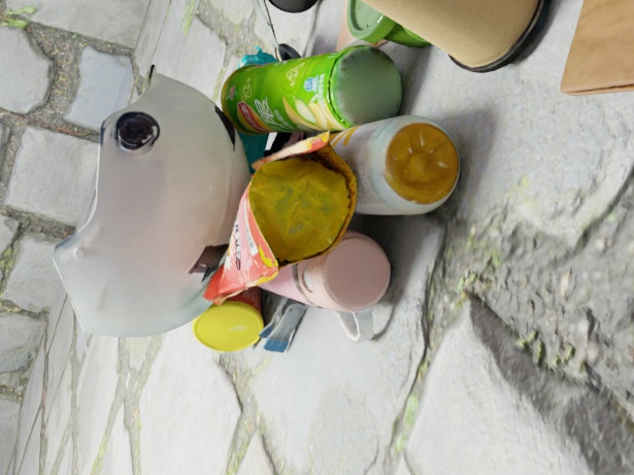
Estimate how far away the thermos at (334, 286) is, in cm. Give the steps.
Edges: (262, 284), (374, 333)
True span across the view ~ 10.0 cm
Apparent span = sqrt((374 - 262)**2 + (333 - 284)**2) = 122 px
Focal length ~ 950 px
Distance from the camera = focal length * true span / apparent span = 950 * 10.0 / 122 = 77.9 cm
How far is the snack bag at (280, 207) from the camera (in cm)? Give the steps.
Edges: (205, 292), (352, 215)
True span across the view ~ 12.7 cm
Apparent span = sqrt((352 - 205)**2 + (292 - 215)**2) = 166 px
Distance from the camera = focal length * true span / apparent span = 950 * 12.7 / 166 = 72.7 cm
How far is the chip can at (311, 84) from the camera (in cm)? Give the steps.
Edges: (221, 110), (401, 78)
True span across the view ~ 16.4 cm
Apparent span = sqrt((401 - 221)**2 + (110 - 78)**2) = 183 px
Distance from the camera = focal length * true span / apparent span = 950 * 16.4 / 183 = 85.1 cm
